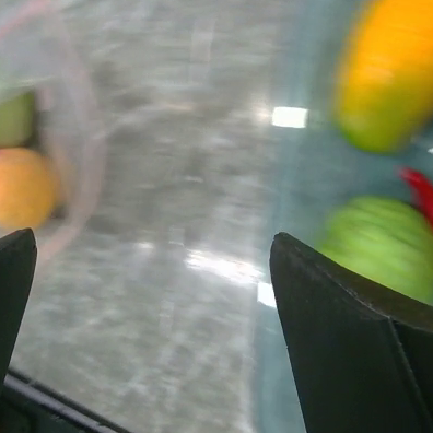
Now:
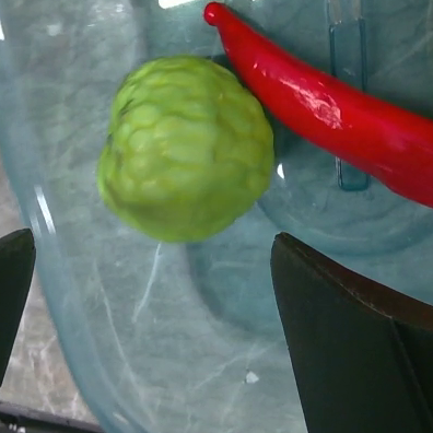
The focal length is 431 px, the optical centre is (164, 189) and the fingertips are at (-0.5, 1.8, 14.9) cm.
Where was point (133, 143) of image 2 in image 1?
[364, 249]
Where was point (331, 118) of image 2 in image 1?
out of view
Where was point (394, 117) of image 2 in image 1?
out of view
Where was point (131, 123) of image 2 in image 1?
[364, 235]
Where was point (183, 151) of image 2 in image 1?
[397, 261]
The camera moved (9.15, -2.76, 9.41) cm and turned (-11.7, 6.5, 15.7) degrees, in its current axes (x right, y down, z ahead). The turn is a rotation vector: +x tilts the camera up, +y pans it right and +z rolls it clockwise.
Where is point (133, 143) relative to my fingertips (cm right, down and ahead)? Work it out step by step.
Same point in image 1: (364, 249)
Lens distortion: small
Without the rotation = (364, 249) rotated by (11.7, -6.5, -15.7) degrees = (305, 113)
Disparity in x = 305 - 133 = 172 px
Pixels from centre = 305 - 164 = 141 px
Depth = (focal length · move right - pixels from centre · move ahead) / disparity = (431 · 9.15 - 141 · 9.41) / 172 = (3943.65 - 1326.81) / 172 = 2616.84 / 172 = 15.2 cm
Right of the camera = (x - centre x) · depth / focal length = (133 - 164) · 15.2 / 431 = -1.1 cm
Down from the camera = (y - centre y) · depth / focal length = (143 - 189) · 15.2 / 431 = -1.6 cm
From the fingertips = (right, down, depth) - fingertips = (-1.1, -1.6, 15.2) - (-0.5, 1.8, 14.9) = (-0.6, -3.4, 0.3) cm
Would closing now pinch that exact spot? no
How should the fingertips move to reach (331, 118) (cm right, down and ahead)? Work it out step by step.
Same point in image 1: out of view, so can't triangulate
Depth ≈ 15.8 cm
Right of the camera = (x - centre x) · depth / focal length = (331 - 164) · 15.8 / 431 = 6.1 cm
Down from the camera = (y - centre y) · depth / focal length = (118 - 189) · 15.8 / 431 = -2.6 cm
From the fingertips = (right, down, depth) - fingertips = (6.1, -2.6, 15.8) - (-0.5, 1.8, 14.9) = (6.6, -4.4, 0.9) cm
Would closing now pinch that exact spot? no
